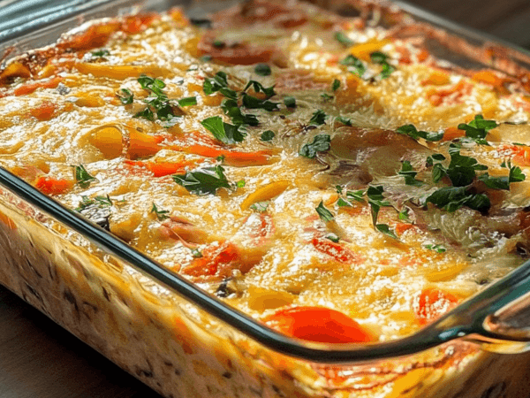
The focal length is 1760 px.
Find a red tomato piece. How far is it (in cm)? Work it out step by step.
Pixel: (319, 325)
Edge pixels: (268, 317), (375, 340)
Apparent size = sqrt((375 - 268)^2 + (340 - 317)^2) = 109 px
Physical size ≈ 4.7 cm
Depth = focal length * physical size / apparent size = 1760 * 4.7 / 109 = 75.9 cm
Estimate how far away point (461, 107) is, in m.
0.924
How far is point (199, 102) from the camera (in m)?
0.936
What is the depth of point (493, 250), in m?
0.800
